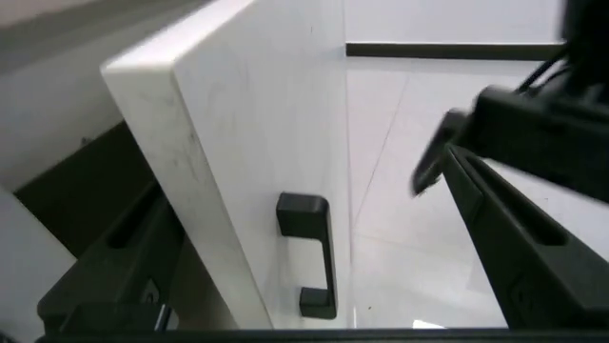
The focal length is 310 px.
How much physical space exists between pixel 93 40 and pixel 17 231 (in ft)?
0.322

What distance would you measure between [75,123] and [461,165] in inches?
7.22

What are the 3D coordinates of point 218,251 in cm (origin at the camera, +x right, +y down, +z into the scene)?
(-3.0, 2.6, 11.0)

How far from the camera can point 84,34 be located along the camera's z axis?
0.151m

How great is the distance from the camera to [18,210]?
146mm

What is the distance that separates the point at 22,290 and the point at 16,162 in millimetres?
62

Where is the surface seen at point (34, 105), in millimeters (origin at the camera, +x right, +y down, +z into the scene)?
(-123, -33, 142)

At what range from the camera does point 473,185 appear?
4.04 inches

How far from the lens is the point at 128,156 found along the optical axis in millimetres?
198

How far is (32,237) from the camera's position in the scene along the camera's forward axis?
0.500 ft

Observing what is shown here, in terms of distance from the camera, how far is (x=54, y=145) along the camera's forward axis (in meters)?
0.155

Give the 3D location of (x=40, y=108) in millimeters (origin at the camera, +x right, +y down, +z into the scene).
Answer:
(-123, -32, 145)

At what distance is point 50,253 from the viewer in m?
0.160

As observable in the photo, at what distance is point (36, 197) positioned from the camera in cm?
15.2

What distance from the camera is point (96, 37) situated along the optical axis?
157 millimetres

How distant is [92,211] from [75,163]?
30mm
